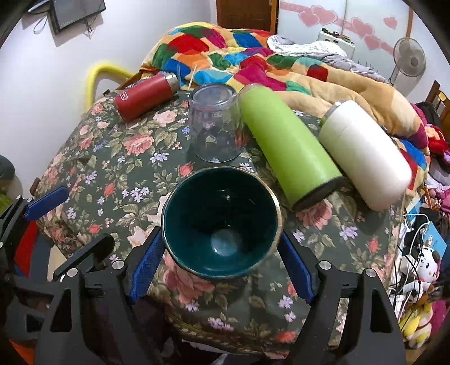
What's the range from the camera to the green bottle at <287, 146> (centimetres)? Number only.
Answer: 16.2
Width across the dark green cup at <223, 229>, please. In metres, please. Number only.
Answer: 0.072
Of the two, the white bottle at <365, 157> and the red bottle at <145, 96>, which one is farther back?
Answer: red bottle
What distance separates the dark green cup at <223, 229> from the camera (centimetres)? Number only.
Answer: 14.4
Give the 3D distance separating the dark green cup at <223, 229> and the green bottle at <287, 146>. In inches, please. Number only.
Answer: 4.0
